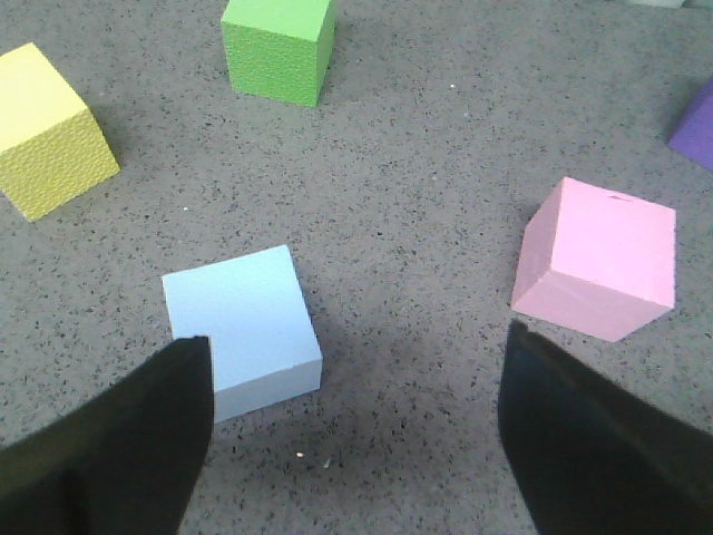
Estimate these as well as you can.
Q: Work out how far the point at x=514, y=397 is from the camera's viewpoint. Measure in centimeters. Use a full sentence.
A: The distance from the camera to the point at x=514, y=397 is 10.7 centimeters.
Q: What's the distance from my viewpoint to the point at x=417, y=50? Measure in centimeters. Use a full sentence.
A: Looking through the camera, the point at x=417, y=50 is about 42.0 centimeters away.
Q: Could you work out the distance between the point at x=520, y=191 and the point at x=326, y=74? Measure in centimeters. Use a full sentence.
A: The point at x=520, y=191 and the point at x=326, y=74 are 16.2 centimeters apart.
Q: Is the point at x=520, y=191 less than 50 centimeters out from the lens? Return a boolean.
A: True
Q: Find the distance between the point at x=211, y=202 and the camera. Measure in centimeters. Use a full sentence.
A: The distance from the camera to the point at x=211, y=202 is 34.2 centimeters.
